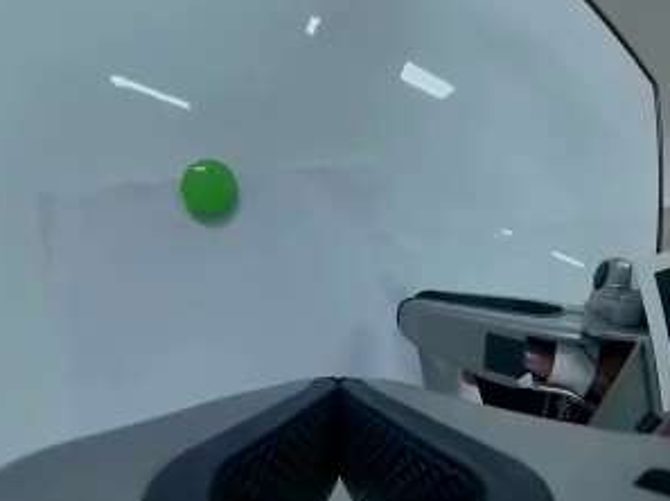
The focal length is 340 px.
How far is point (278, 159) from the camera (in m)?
0.200
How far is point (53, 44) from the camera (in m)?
0.148
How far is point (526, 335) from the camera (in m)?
0.157
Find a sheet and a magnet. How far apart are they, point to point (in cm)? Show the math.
Sheet: at (262, 285), depth ~ 19.1 cm
Magnet: at (208, 190), depth ~ 17.6 cm
Offset across the image ~ 6.0 cm
Depth offset = 19.1 - 17.6 = 1.5 cm
Distance = sqrt(offset across the image**2 + depth offset**2) = sqrt(6.0**2 + 1.5**2) = 6.2 cm
